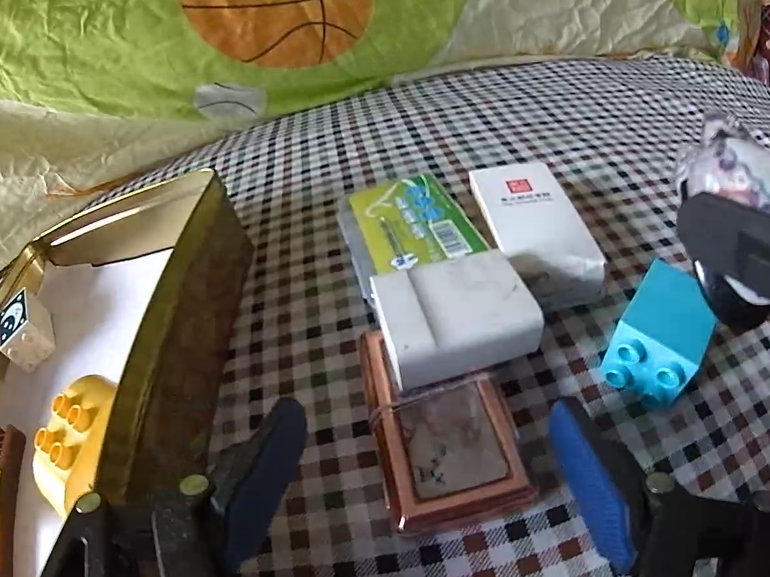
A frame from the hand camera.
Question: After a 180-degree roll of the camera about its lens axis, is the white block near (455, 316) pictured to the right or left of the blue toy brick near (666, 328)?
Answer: right

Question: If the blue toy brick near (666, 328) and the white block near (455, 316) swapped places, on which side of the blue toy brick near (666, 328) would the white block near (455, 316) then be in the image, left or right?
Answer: right

